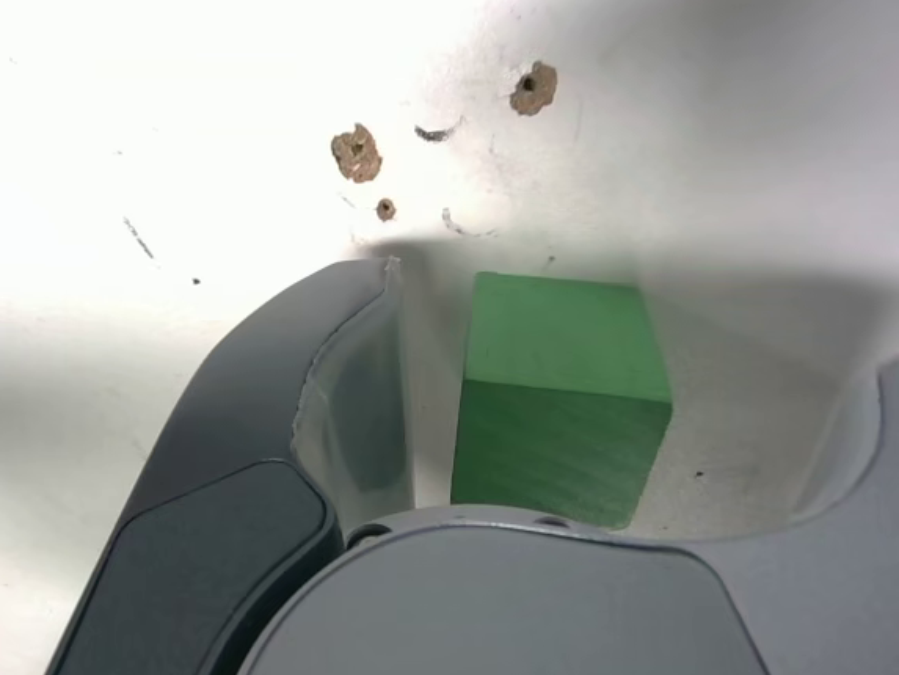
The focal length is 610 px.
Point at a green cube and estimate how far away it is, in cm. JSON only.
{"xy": [562, 391], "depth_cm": 11.1}
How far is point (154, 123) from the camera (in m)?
0.137
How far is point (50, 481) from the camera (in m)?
0.229
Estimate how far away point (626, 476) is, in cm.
11.9
